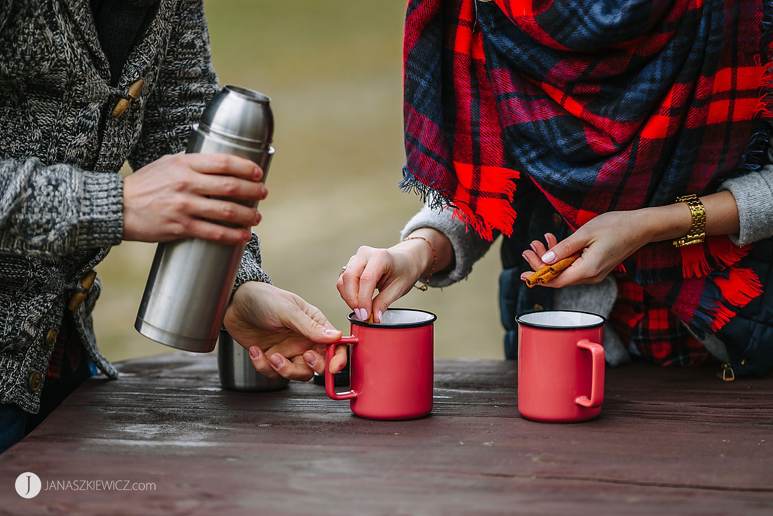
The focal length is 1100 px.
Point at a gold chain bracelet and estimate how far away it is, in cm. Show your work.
Position in the image: (434, 263)
Endpoints: (423, 237), (426, 290)
Size in pixels = sqrt((426 - 423)^2 + (290 - 237)^2) = 53 px
Physical size ≈ 6.2 cm
Distance = focal length * physical size / size in pixels = 1100 * 6.2 / 53 = 128.7 cm
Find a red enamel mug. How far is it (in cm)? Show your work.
Position in the image: (389, 366)
Endpoints: (369, 418), (410, 309)
Size in pixels = sqrt((410 - 369)^2 + (418 - 309)^2) = 116 px
Physical size ≈ 10.8 cm
Distance = focal length * physical size / size in pixels = 1100 * 10.8 / 116 = 102.4 cm
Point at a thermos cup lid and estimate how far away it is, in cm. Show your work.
Position in the image: (239, 115)
Endpoints: (205, 108), (273, 122)
Size in pixels = sqrt((273 - 205)^2 + (122 - 108)^2) = 69 px
Physical size ≈ 5.9 cm
Distance = focal length * physical size / size in pixels = 1100 * 5.9 / 69 = 94.1 cm
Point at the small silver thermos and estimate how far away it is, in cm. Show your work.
Position in the image: (197, 260)
Endpoints: (172, 346), (246, 88)
Size in pixels = sqrt((246 - 172)^2 + (346 - 88)^2) = 268 px
Physical size ≈ 23.3 cm
Distance = focal length * physical size / size in pixels = 1100 * 23.3 / 268 = 95.6 cm
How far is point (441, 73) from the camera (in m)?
1.208
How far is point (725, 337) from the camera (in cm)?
117.6
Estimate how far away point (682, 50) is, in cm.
110.5
